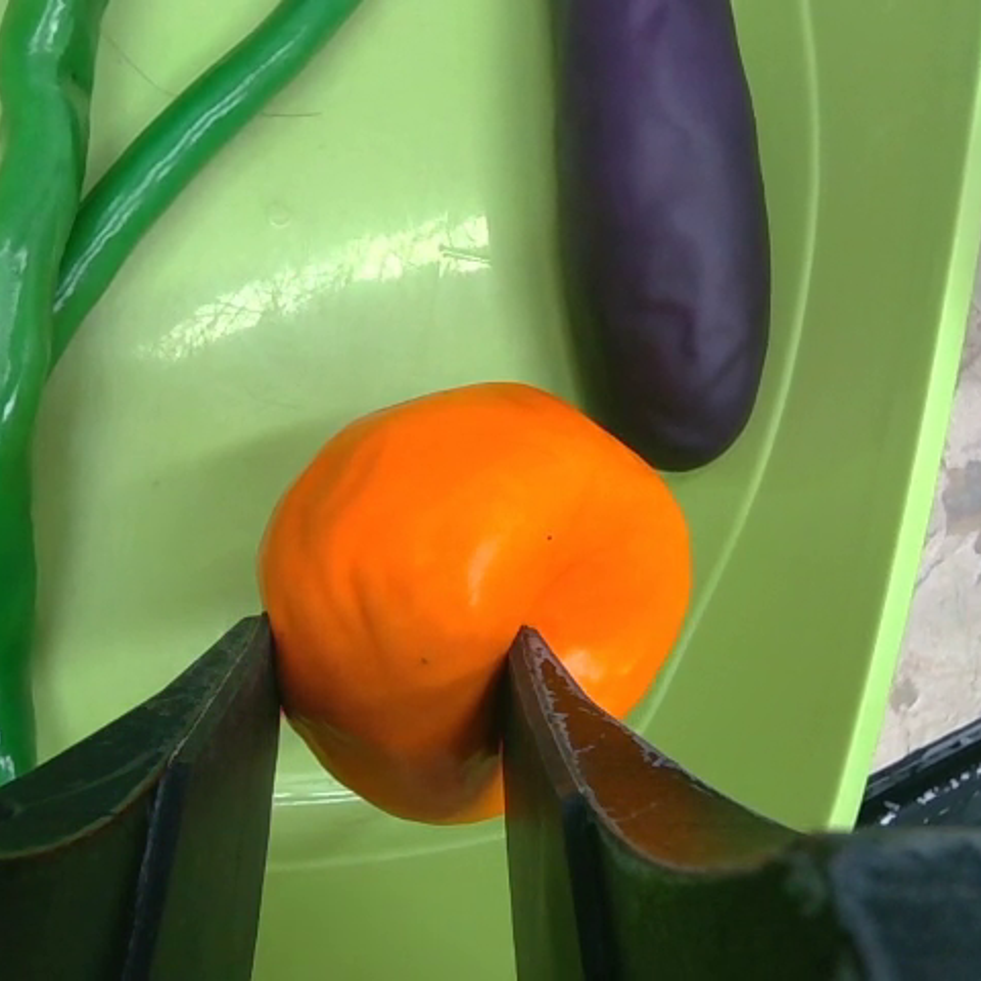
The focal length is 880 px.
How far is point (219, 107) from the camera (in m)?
0.20
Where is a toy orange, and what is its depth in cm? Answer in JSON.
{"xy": [473, 520], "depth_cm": 13.7}
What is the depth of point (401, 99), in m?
0.23
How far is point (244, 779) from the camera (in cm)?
10.9
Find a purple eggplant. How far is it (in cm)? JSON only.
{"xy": [665, 225], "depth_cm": 20.8}
